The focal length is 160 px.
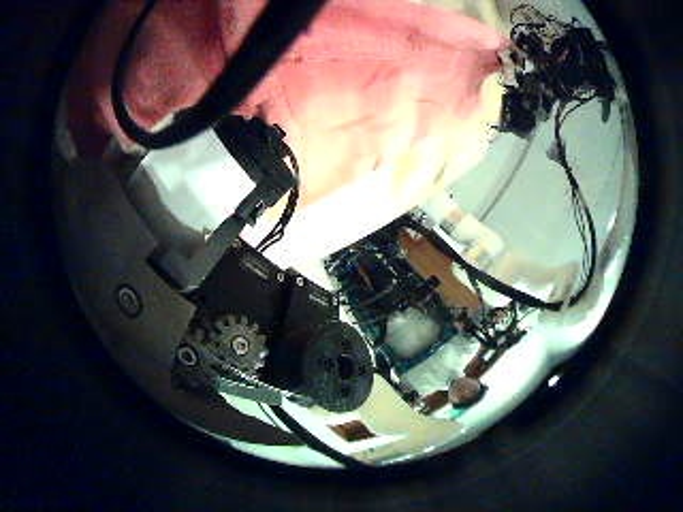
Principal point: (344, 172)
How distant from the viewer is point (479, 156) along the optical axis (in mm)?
540

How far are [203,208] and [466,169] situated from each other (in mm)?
744

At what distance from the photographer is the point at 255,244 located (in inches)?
9.29

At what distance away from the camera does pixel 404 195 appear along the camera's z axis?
37.4 cm

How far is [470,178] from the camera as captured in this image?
110.2 centimetres

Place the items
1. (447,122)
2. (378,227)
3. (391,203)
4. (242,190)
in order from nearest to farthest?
(242,190) → (447,122) → (391,203) → (378,227)

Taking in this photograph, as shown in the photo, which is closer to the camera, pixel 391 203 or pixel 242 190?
pixel 242 190

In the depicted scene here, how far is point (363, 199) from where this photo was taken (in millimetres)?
304

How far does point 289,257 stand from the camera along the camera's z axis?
0.303m

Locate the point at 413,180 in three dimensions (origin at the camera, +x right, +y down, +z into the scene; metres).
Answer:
(0.158, 0.017, 0.354)

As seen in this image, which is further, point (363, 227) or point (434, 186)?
point (434, 186)

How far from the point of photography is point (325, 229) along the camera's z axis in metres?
0.303

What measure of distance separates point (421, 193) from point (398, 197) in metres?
0.105

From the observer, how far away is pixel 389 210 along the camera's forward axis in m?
0.382

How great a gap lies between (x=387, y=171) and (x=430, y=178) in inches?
7.12

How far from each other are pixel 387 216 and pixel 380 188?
126mm

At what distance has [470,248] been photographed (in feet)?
1.150

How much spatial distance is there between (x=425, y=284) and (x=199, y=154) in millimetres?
533

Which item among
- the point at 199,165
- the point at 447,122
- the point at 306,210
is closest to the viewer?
the point at 199,165

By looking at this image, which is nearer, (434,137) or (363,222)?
(434,137)

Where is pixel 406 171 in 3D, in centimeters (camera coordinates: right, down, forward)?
(12.9, -0.2, 32.0)

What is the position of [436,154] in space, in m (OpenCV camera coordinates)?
(0.215, -0.042, 0.344)

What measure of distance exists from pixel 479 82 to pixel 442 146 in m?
0.189
